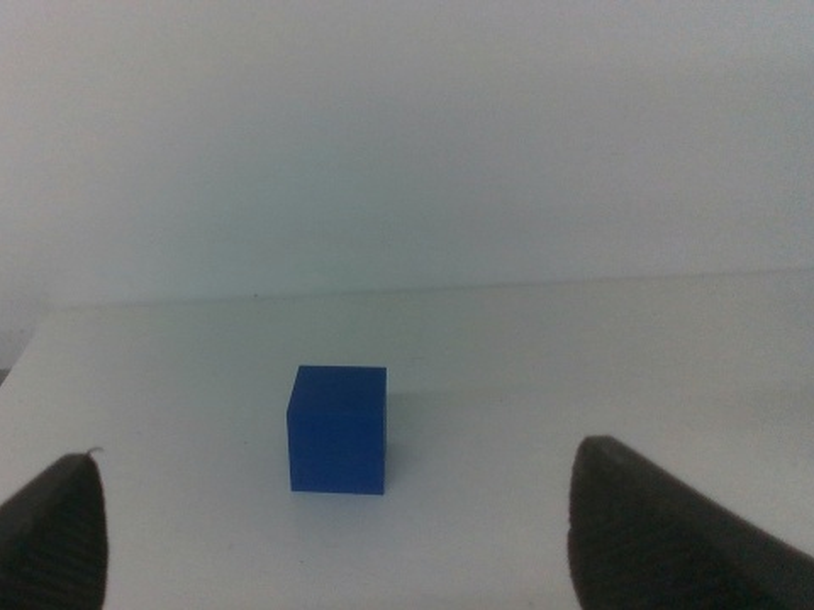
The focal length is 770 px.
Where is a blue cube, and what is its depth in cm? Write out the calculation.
Position in the image: (336, 431)
Endpoints: (336, 366), (336, 492)
Span in the image = 492 - 366 = 126 px
Physical span ≈ 6.8 cm
Depth = focal length · physical span / span in the image = 770 · 6.8 / 126 = 41.6 cm
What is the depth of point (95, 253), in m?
0.622
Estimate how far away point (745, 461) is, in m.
0.421
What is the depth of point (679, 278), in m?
0.634
